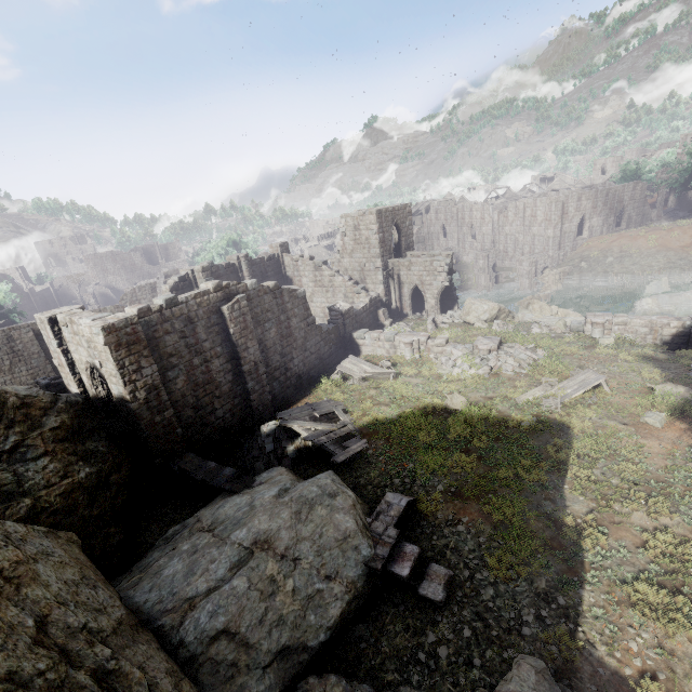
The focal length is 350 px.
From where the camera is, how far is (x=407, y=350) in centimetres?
2225

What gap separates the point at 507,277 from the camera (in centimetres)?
5053

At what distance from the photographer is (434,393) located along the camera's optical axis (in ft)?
58.4

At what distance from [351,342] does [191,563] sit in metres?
17.7

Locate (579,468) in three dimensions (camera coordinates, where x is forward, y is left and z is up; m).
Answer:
(11.23, -7.56, -3.98)

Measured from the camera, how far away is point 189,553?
9.27 metres

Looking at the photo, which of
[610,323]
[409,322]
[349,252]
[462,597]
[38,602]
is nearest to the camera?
[38,602]

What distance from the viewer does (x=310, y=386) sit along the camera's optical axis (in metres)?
21.6

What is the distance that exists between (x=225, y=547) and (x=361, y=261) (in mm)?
27892

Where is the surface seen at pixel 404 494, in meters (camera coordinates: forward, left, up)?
(11.74, -2.00, -5.05)

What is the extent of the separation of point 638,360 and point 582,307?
19073mm

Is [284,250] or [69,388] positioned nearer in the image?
[69,388]

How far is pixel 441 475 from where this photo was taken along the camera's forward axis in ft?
39.9

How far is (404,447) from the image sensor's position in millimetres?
14180

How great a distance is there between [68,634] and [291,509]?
16.5ft

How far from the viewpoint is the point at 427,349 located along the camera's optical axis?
72.3 ft

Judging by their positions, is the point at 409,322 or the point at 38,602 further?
the point at 409,322

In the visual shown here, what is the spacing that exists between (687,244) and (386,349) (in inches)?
1576

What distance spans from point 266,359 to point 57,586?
42.0 feet

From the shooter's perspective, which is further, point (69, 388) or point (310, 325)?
point (310, 325)

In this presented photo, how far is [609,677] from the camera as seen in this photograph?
21.4 feet

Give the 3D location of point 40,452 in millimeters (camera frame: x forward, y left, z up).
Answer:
(9758, 8614, -3004)

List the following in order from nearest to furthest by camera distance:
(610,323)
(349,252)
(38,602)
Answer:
1. (38,602)
2. (610,323)
3. (349,252)
